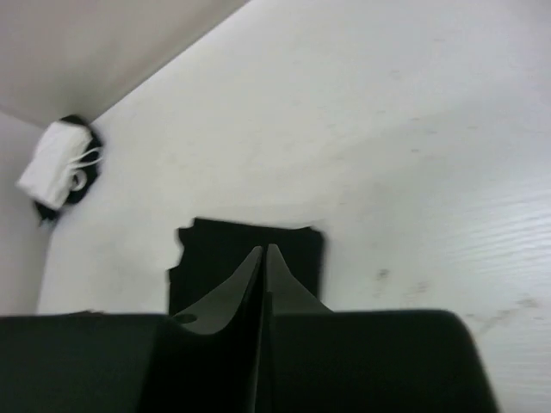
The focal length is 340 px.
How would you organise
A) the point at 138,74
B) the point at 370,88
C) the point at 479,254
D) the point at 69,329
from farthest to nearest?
the point at 138,74
the point at 370,88
the point at 479,254
the point at 69,329

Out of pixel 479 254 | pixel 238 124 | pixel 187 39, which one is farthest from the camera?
pixel 187 39

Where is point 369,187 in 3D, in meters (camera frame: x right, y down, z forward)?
(0.083, -0.020, 0.305)

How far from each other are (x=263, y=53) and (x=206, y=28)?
0.177 m

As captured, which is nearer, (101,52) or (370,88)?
(370,88)

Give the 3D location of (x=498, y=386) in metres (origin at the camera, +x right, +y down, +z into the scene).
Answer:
(0.142, 0.114, 0.214)

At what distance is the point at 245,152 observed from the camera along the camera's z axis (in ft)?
1.370

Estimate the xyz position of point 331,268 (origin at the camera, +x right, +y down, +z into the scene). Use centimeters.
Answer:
(5.0, 5.4, 30.7)

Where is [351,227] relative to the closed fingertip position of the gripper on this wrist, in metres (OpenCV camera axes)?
(0.072, -0.003, 0.156)

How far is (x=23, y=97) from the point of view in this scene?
29.22 inches

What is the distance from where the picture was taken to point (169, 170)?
1.676 feet

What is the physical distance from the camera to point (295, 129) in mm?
378

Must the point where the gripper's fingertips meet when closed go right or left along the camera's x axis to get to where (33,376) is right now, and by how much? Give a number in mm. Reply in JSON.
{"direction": "left", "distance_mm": 17}

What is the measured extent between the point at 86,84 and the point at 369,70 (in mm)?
634

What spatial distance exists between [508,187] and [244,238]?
0.818ft

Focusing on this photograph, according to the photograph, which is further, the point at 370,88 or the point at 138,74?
the point at 138,74

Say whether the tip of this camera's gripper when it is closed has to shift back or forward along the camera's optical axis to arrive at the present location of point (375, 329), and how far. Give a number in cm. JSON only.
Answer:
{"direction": "back", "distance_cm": 11.7}

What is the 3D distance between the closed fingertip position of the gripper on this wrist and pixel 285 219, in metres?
0.204

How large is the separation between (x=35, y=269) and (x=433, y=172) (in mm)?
837

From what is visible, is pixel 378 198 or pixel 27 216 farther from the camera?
pixel 27 216

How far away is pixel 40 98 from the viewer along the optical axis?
29.43 inches

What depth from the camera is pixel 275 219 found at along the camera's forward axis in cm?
36.1

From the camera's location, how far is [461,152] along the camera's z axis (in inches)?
10.42

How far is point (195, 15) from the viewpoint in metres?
0.561

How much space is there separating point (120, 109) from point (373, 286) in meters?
0.630

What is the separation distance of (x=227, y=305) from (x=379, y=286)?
0.717 ft

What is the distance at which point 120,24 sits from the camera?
0.573 meters
